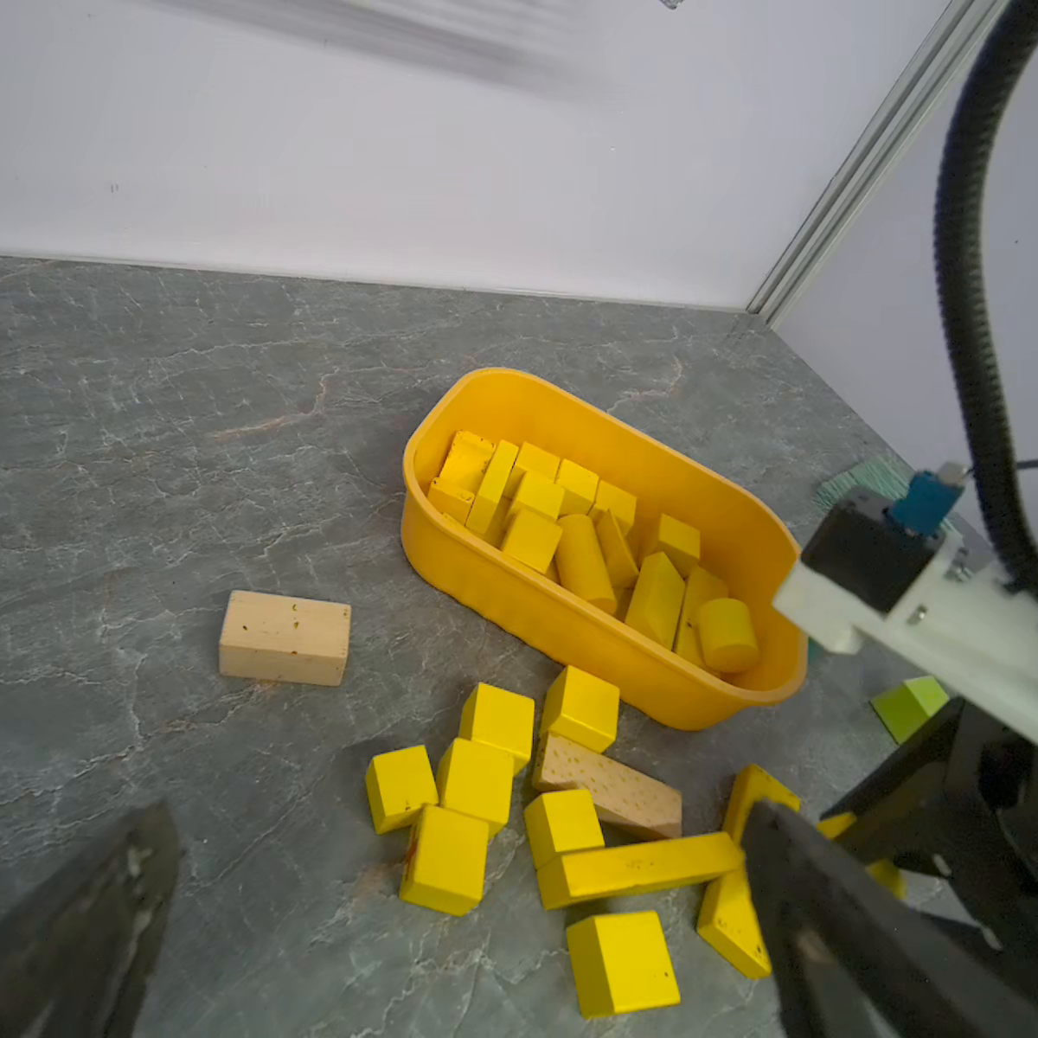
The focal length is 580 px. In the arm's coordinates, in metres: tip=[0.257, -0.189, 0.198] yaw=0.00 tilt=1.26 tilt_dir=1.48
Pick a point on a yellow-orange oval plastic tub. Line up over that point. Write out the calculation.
Yellow-orange oval plastic tub: pixel (508, 405)
Where the gripper would land: (306, 1004)
Gap right in the image ~ 0.085 m
Gap up in the image ~ 0.315 m
Image right, in the arm's axes = (cos(yaw), sin(yaw)) = (cos(0.00), sin(0.00)) = (1.000, 0.000)
Image up, in the arm's axes = (-sin(yaw), cos(yaw)) = (0.000, 1.000)
Move = gap right * image right + gap up * image up = 0.085 * (1.000, 0.000) + 0.315 * (0.000, 1.000) = (0.085, 0.315) m
New position = tip + move = (0.257, -0.189) + (0.085, 0.315) = (0.342, 0.126) m
Distance to move = sqrt(0.085**2 + 0.315**2) = 0.326 m
Lined up before moving (within 0.02 m)? 0.326 >= 0.02, so no
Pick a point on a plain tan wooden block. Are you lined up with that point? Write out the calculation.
Plain tan wooden block: pixel (283, 639)
Where the gripper would land: (306, 1004)
Gap right in the image ~ -0.035 m
Gap up in the image ~ 0.124 m
Image right, in the arm's axes = (cos(yaw), sin(yaw)) = (cos(0.00), sin(0.00)) = (1.000, 0.000)
Image up, in the arm's axes = (-sin(yaw), cos(yaw)) = (0.000, 1.000)
Move = gap right * image right + gap up * image up = -0.035 * (1.000, 0.000) + 0.124 * (0.000, 1.000) = (-0.035, 0.124) m
New position = tip + move = (0.257, -0.189) + (-0.035, 0.124) = (0.222, -0.065) m
Distance to move = sqrt((-0.035)**2 + 0.124**2) = 0.129 m
Lined up (within 0.02 m)? 0.129 >= 0.02, so no
